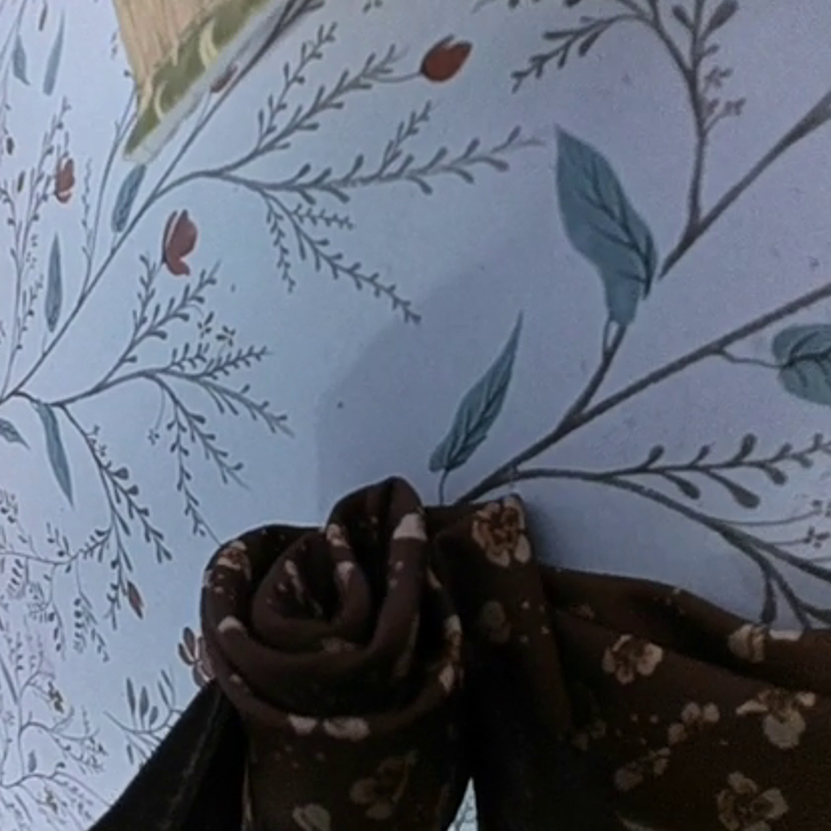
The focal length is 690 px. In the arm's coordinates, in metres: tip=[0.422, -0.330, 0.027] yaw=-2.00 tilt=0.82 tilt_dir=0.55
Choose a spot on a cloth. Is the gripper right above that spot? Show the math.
Cloth: at (406, 662)
Going straight down, the gripper lands at: (359, 709)
Gap right in the picture ~ 0.014 m
Gap up in the picture ~ 0.015 m
Picture right, in the arm's axes = (cos(yaw), sin(yaw)) = (cos(-2.00), sin(-2.00)) = (-0.416, -0.909)
Picture up, in the arm's axes = (-sin(yaw), cos(yaw)) = (0.909, -0.416)
Move = gap right * picture right + gap up * picture up = 0.014 * (-0.416, -0.909) + 0.015 * (0.909, -0.416) = (0.008, -0.019) m
Target = tip + move = (0.422, -0.330) + (0.008, -0.019) = (0.430, -0.349) m
Distance to move = sqrt(0.008**2 + (-0.019)**2) = 0.021 m
Lined up (within 0.02 m)? 0.021 >= 0.02, so no
